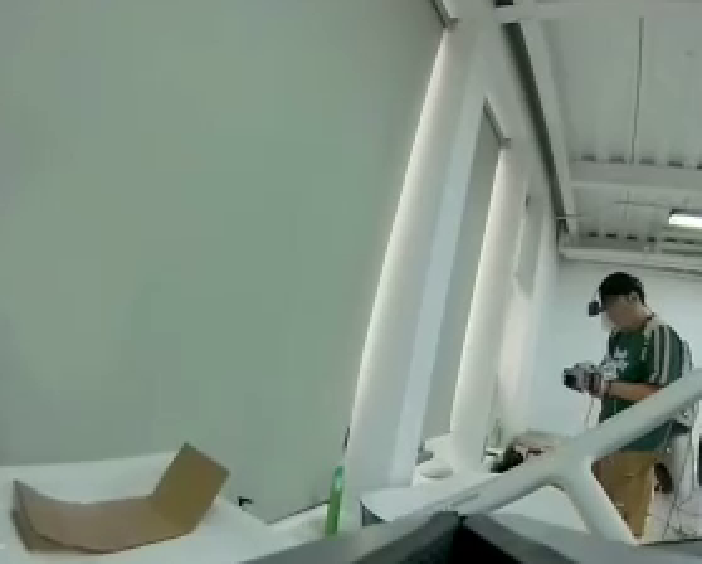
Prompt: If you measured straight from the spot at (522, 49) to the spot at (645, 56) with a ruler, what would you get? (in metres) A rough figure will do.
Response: 0.66 m

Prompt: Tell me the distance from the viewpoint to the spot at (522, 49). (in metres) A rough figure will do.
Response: 1.79 m

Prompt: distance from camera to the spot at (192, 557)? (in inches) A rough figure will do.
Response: 16 in

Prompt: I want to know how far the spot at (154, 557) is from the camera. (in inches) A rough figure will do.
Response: 15 in

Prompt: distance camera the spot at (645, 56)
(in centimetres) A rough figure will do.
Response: 147 cm

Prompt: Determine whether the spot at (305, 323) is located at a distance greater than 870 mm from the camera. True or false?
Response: true

